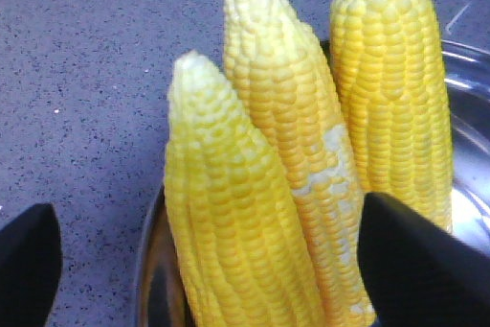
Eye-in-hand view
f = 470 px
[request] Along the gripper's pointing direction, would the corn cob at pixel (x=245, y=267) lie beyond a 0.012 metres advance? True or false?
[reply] true
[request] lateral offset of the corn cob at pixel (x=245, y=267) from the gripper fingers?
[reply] Probably 1.2 centimetres right.
